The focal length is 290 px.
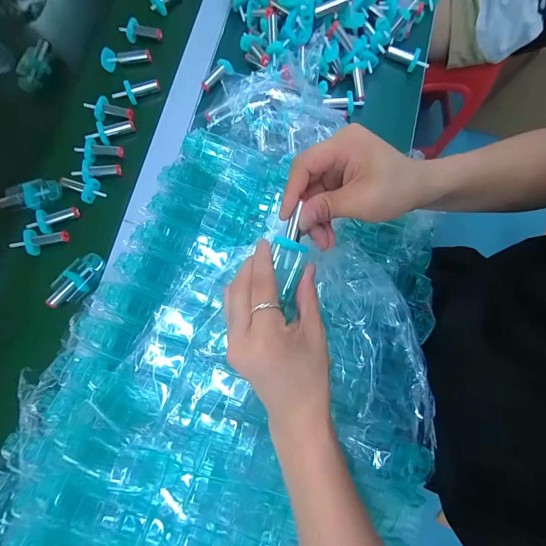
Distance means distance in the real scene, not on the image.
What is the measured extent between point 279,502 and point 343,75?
20.24 inches

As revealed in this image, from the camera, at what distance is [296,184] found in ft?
0.77

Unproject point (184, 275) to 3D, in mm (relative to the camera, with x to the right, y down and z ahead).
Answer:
(-99, 3, 324)

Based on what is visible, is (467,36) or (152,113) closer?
(152,113)

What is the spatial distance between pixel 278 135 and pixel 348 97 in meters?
0.12

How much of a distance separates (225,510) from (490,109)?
1.45 meters

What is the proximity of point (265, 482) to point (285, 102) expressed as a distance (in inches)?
16.49

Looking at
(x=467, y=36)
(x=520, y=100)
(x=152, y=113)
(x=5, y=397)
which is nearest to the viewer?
(x=152, y=113)

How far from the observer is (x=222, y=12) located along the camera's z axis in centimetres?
42.8

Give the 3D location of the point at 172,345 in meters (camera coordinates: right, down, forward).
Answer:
(-0.107, 0.077, 0.310)

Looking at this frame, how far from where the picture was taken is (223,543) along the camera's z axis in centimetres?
26.4

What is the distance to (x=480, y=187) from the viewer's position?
26.9 centimetres

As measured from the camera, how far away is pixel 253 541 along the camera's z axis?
0.27 metres

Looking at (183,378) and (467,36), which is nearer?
(183,378)

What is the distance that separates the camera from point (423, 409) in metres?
0.31

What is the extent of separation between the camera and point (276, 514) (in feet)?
0.90

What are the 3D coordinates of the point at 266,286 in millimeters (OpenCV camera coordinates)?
(-5, 10, 214)

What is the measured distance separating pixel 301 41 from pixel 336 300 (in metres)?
0.35

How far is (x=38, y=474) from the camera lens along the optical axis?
0.28 m

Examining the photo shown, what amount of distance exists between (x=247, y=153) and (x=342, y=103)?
0.15 meters

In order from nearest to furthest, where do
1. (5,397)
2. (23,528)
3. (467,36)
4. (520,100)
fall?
(23,528)
(467,36)
(5,397)
(520,100)

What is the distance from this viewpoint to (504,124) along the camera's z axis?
3.728 ft

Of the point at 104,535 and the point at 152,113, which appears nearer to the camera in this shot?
the point at 104,535
